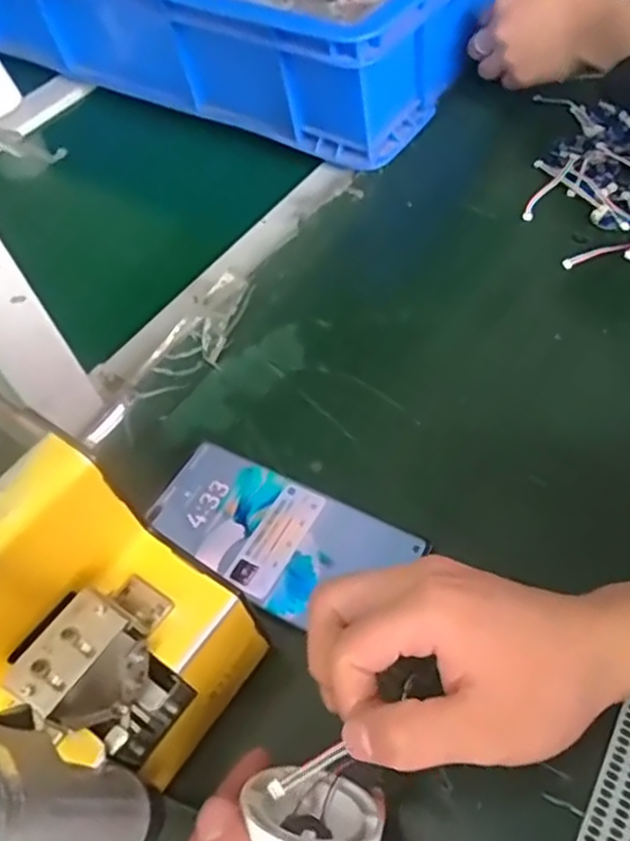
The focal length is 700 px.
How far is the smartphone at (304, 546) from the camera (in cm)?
39.9
